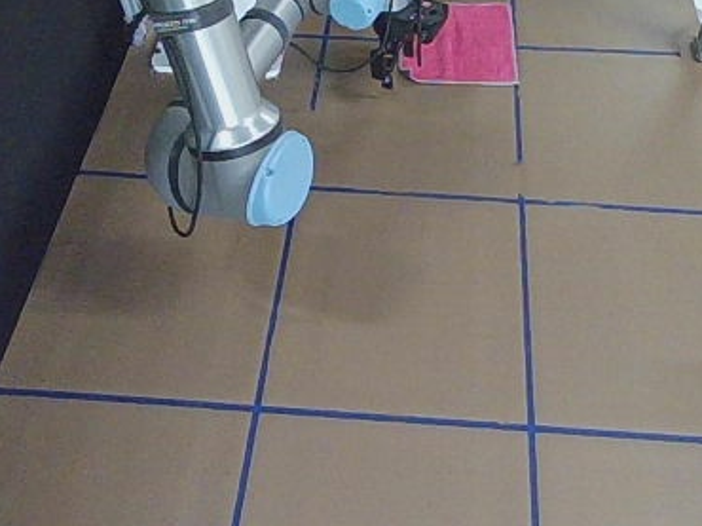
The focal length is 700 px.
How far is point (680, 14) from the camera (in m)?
1.526
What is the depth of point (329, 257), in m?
1.172
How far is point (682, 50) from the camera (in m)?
1.456
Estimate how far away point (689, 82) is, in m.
1.405
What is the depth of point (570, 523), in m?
0.935
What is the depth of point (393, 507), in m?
0.947
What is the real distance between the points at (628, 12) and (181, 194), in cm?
110.4
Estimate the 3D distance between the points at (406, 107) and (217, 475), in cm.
74.1
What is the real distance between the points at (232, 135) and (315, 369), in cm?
42.7
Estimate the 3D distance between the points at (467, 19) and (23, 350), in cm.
105.8
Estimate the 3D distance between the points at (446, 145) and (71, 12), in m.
0.775
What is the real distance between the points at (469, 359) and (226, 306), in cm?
39.2
